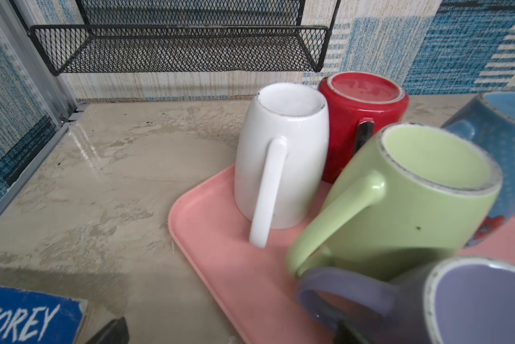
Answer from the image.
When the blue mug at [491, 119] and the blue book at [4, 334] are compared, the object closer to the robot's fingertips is the blue book.
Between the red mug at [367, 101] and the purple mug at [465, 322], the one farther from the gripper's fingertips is the red mug.
